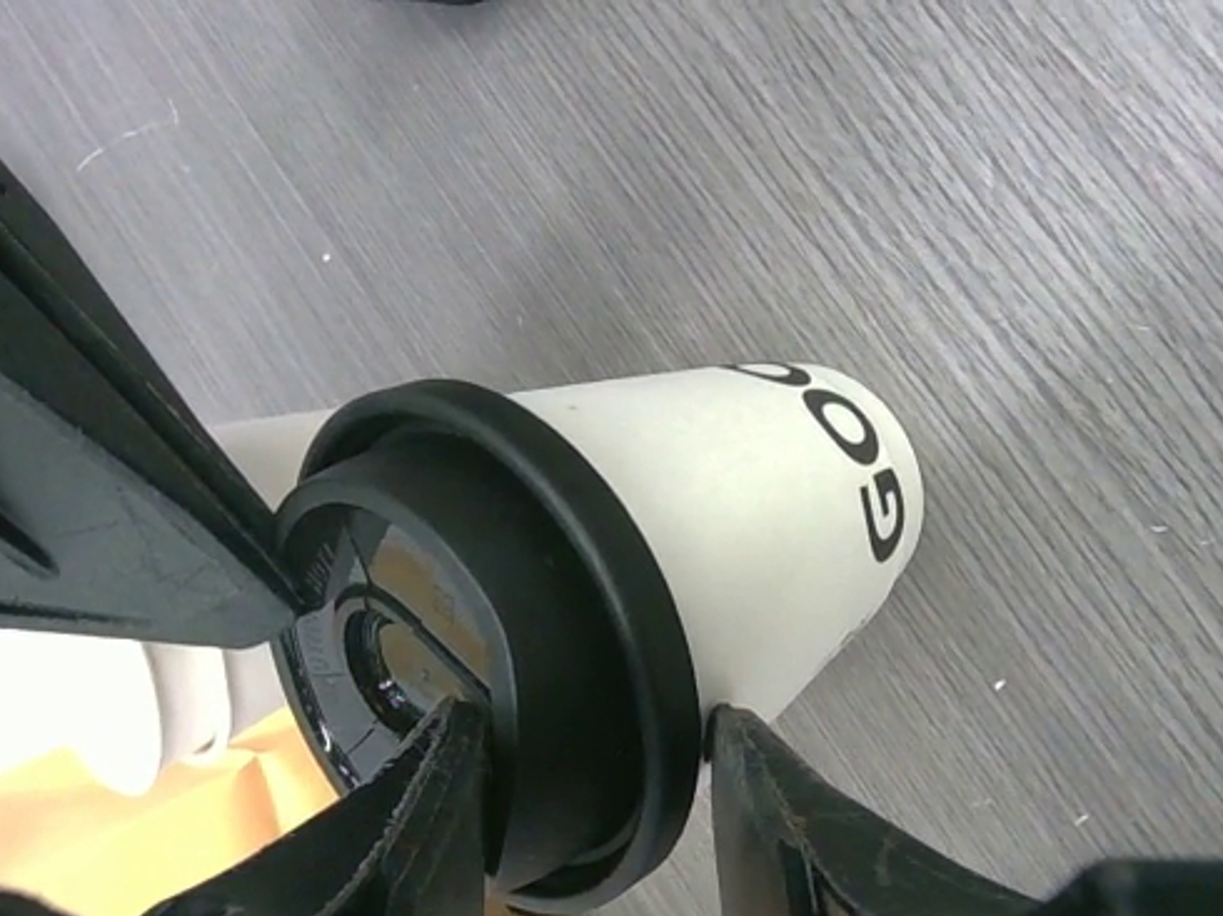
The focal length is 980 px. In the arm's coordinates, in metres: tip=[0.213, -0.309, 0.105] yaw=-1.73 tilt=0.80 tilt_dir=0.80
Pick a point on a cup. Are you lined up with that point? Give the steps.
Cup: at (702, 537)
Spot straight below the gripper: (895, 536)
Gap right in the picture ≈ 0.004 m
Gap up in the picture ≈ 0.026 m
Picture right, in the arm's axes = (cos(yaw), sin(yaw)) = (cos(-1.73), sin(-1.73)) = (-0.159, -0.987)
Picture up, in the arm's axes = (-sin(yaw), cos(yaw)) = (0.987, -0.159)
Move = gap right × picture right + gap up × picture up = 0.004 × (-0.159, -0.987) + 0.026 × (0.987, -0.159) = (0.025, -0.008) m
Target = tip + move = (0.213, -0.309) + (0.025, -0.008) = (0.238, -0.317) m
Length of the move = √(0.025² + (-0.008)²) = 0.026 m
Lined up (within 0.02 m)? 0.026 ≥ 0.02, so no
